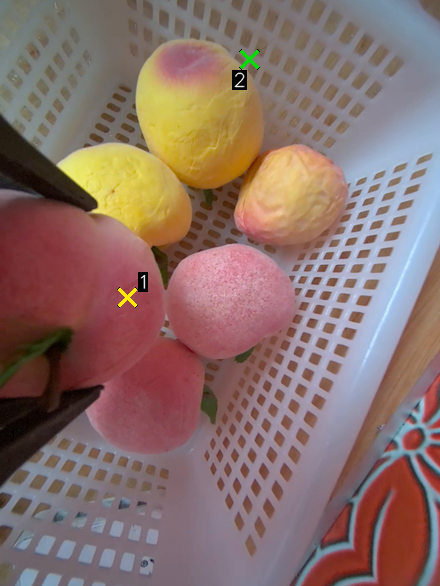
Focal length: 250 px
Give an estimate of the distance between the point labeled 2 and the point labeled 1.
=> 19.9 centimeters
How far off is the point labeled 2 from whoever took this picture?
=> 17.6 centimeters
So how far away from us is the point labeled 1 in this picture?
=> 7.6 centimeters
